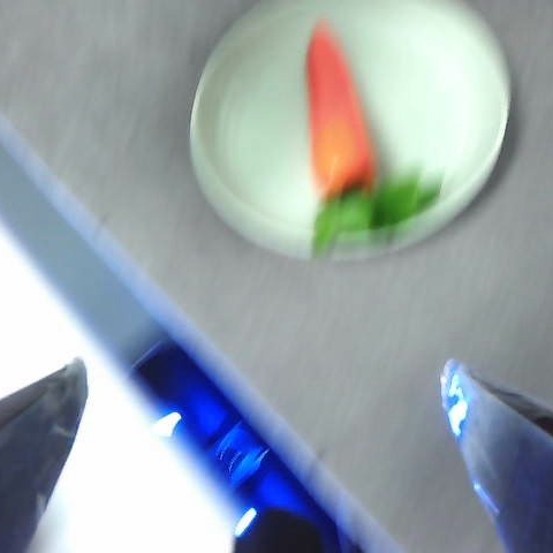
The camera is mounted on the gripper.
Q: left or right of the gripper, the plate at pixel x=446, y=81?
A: Right
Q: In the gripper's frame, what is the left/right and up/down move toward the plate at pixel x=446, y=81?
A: 116 mm to the right, 67 mm up
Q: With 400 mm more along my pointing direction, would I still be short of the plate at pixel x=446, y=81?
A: No
